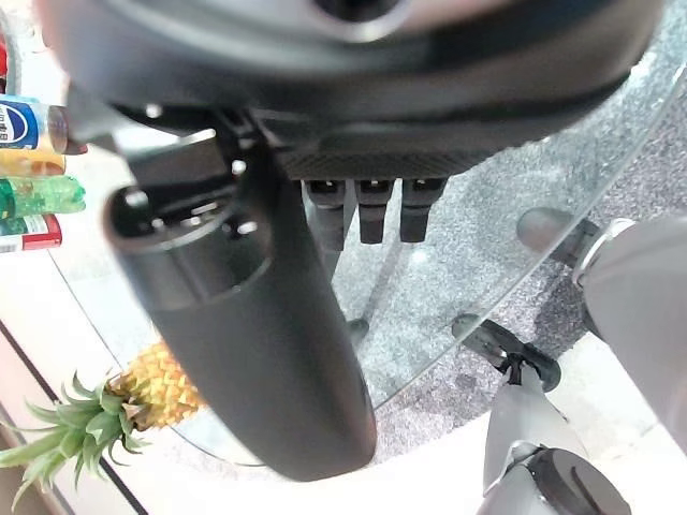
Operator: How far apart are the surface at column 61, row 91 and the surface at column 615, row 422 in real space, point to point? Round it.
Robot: Best guess: 44 inches.
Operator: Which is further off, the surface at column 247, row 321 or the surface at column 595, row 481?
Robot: It would be the surface at column 595, row 481.
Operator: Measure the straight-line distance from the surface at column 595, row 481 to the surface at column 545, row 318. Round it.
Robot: Somewhere around 16 inches.
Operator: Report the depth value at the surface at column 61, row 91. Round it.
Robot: Around 19 inches.
